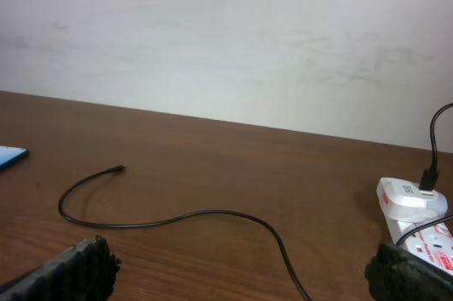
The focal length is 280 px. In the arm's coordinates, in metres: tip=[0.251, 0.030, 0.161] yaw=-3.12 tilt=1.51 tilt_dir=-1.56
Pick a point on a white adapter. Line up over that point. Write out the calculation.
White adapter: at (412, 207)
Going straight down, the gripper lands: below the image
Error right in the image ≈ 0.207 m
Error up in the image ≈ 0.191 m
Image right, in the arm's axes = (cos(yaw), sin(yaw)) = (cos(-3.12), sin(-3.12)) = (-1.000, -0.022)
Image up, in the arm's axes = (-sin(yaw), cos(yaw)) = (0.022, -1.000)
Move = error right × image right + error up × image up = 0.207 × (-1.000, -0.022) + 0.191 × (0.022, -1.000) = (-0.203, -0.196) m
Goal = tip + move = (0.251, 0.030) + (-0.203, -0.196) = (0.048, -0.166) m
Length of the move = √((-0.203)² + (-0.196)²) = 0.282 m
Already lined up (within 0.02 m)? 0.282 ≥ 0.02, so no
